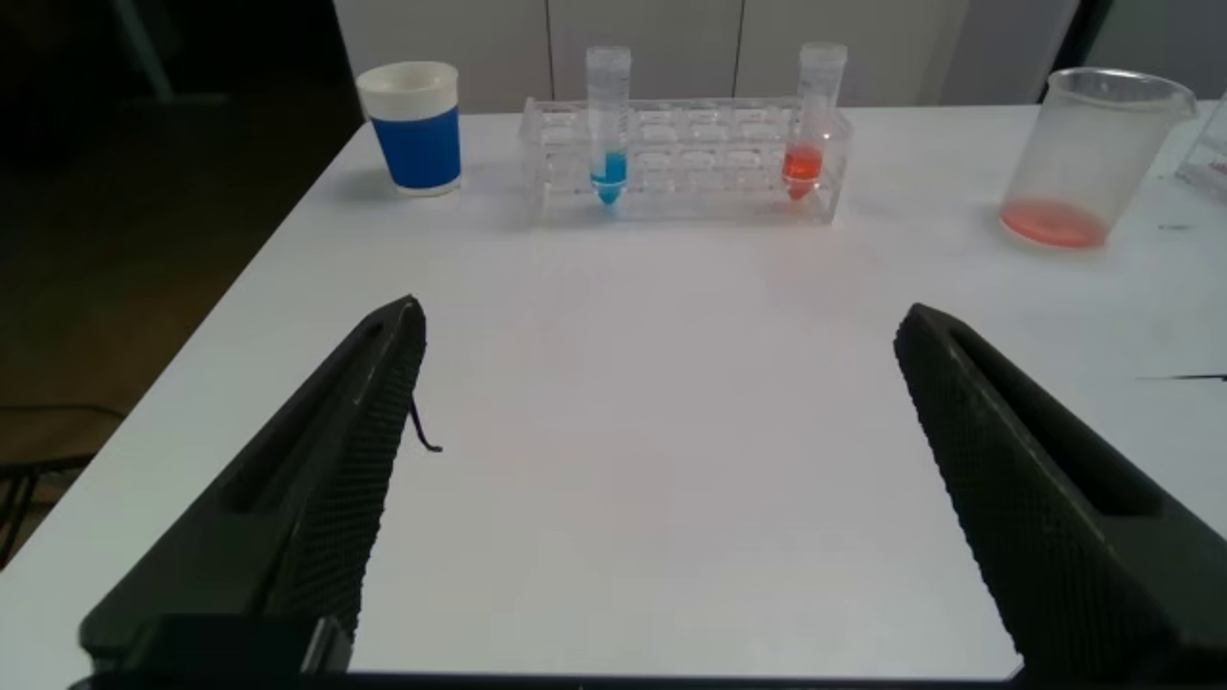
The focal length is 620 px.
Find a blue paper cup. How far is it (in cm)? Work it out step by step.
Location: (407, 89)
Edges: (406, 62), (410, 194)
Span in the image = √((410 - 406)² + (194 - 62)²) = 132 px
Physical span ≈ 10.7 cm
Distance from the camera = focal length × physical span / span in the image = 620 × 10.7 / 132 = 50.3 cm
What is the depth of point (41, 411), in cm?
143.3
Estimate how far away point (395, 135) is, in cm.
48.5
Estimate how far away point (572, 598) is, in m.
0.256
